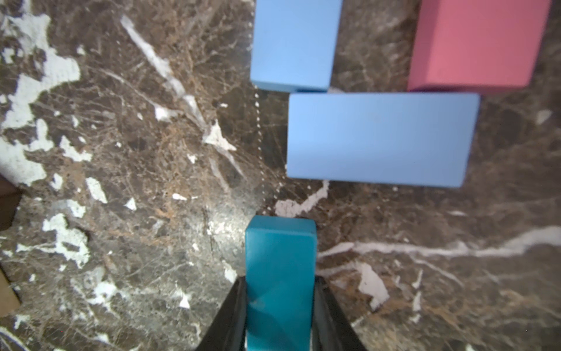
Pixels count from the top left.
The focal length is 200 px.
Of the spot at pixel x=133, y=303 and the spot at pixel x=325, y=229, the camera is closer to the spot at pixel x=325, y=229.
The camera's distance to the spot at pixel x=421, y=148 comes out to 2.6in.
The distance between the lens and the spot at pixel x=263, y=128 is 3.5in.
